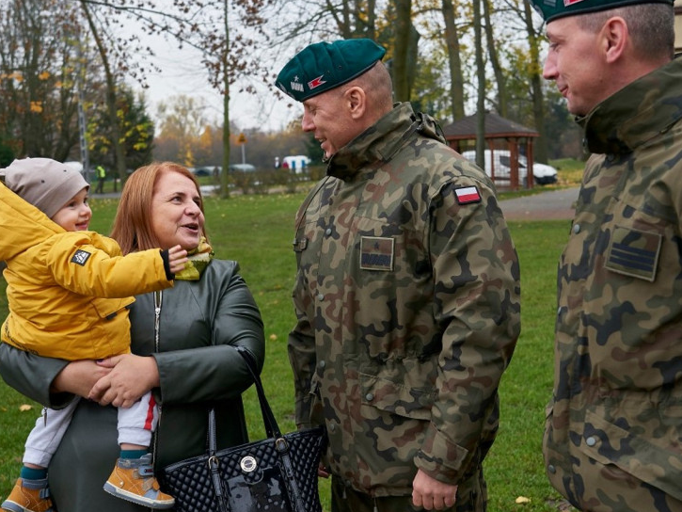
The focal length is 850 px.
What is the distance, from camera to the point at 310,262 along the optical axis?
3.20 meters

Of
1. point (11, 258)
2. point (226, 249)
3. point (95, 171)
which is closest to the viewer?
point (11, 258)

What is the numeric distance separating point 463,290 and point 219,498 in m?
1.06

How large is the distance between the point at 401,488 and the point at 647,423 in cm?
99

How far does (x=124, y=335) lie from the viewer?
3.04 metres

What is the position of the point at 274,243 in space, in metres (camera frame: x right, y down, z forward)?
(-1.35, -0.26, 17.35)

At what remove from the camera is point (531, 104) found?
57.4 meters

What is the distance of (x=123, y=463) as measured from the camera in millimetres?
2920

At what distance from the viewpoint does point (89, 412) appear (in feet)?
10.0

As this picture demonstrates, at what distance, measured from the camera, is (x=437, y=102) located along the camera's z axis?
47370 millimetres

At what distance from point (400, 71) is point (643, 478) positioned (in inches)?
589

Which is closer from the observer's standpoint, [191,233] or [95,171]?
[191,233]

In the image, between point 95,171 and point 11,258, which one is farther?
point 95,171

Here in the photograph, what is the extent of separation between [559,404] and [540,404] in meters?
4.32

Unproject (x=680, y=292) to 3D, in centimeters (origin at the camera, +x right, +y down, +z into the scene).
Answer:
(87, 9, 214)

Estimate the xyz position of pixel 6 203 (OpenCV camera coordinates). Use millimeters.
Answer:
(-1134, -177, 2950)

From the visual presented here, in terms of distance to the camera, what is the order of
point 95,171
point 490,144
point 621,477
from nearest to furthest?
point 621,477 → point 490,144 → point 95,171

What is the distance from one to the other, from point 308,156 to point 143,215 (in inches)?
2377

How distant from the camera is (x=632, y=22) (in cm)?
228

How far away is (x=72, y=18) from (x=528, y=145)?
2142 cm

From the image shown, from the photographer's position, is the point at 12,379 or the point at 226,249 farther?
the point at 226,249

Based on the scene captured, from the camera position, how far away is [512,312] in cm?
273

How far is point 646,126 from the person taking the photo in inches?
88.9
